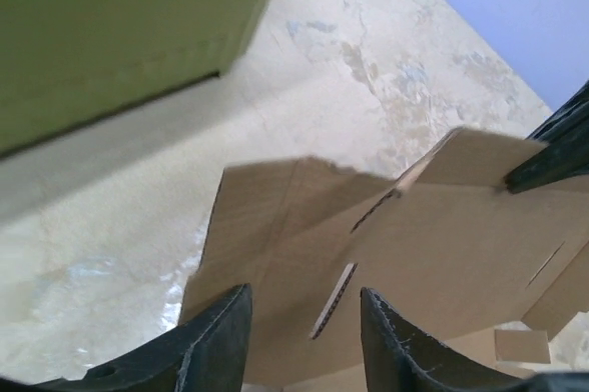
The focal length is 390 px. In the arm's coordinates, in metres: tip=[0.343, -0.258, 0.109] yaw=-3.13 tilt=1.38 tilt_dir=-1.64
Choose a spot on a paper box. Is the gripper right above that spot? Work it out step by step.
Paper box: at (471, 257)
Going straight down, the gripper lands at: (287, 310)
Error right in the image: about 0.097 m
Error up in the image: about 0.038 m
Image right, in the arm's axes = (cos(yaw), sin(yaw)) = (cos(-3.13), sin(-3.13)) = (-1.000, -0.012)
Image up, in the arm's axes = (-sin(yaw), cos(yaw)) = (0.012, -1.000)
Move = error right * image right + error up * image up = 0.097 * (-1.000, -0.012) + 0.038 * (0.012, -1.000) = (-0.097, -0.039) m
Target = tip + move = (0.343, -0.258) + (-0.097, -0.039) = (0.246, -0.297) m
Distance to move = sqrt((-0.097)^2 + (-0.039)^2) = 0.105 m
Lined up (within 0.02 m)? 0.105 >= 0.02, so no
